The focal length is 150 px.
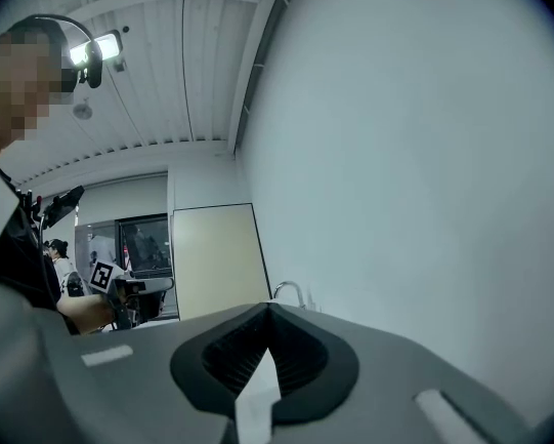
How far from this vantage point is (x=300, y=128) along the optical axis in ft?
2.682

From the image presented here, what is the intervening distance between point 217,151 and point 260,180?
3.789 ft

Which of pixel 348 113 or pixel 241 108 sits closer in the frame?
pixel 348 113

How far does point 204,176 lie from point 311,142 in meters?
1.781

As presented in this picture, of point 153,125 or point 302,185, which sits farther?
point 153,125

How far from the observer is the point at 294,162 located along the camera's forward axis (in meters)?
0.912

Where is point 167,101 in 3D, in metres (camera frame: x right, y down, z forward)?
(-1.159, -1.322, 1.222)

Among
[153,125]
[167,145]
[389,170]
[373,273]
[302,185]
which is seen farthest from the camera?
[167,145]

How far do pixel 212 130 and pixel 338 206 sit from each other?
2052mm

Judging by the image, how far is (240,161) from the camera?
225.2 cm

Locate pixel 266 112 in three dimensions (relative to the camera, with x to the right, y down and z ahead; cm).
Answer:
(-8.6, -99.2, 125.1)

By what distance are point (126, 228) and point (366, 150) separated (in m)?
3.055

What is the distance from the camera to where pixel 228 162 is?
2.195 meters

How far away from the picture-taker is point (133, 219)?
190.7 centimetres

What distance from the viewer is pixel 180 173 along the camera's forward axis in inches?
76.64

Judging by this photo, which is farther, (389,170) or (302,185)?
(302,185)

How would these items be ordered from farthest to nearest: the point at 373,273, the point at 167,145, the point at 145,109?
the point at 167,145 > the point at 145,109 > the point at 373,273

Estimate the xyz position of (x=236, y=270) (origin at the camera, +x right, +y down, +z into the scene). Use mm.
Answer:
(-399, 470, 1447)

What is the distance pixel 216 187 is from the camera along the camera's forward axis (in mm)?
2040

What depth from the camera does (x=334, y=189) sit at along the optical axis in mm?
615

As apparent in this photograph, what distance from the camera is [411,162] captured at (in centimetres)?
32.1

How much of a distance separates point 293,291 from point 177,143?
8.021 ft

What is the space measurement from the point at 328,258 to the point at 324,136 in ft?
1.792
